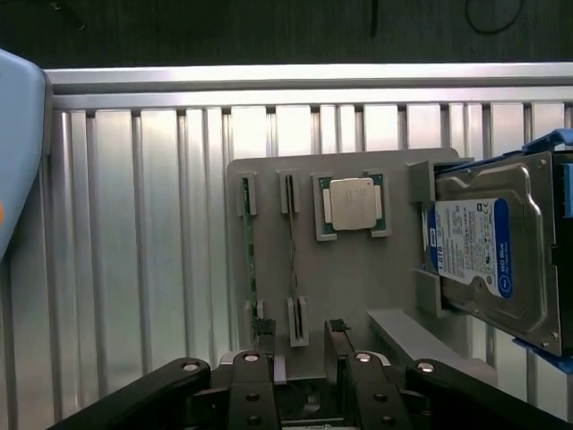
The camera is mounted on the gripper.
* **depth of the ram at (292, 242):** 30.7 centimetres.
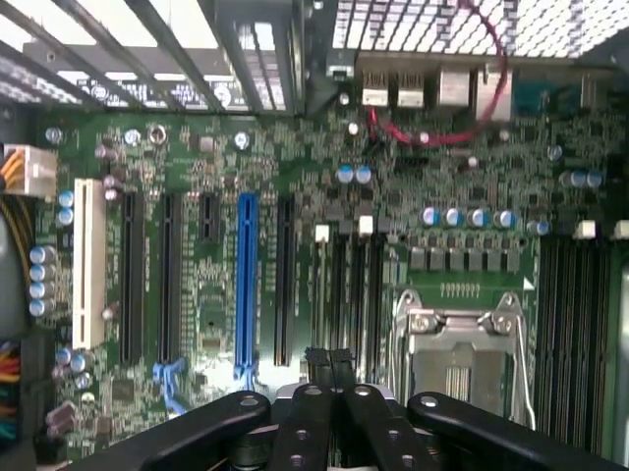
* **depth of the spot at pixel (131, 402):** 20.9 centimetres.
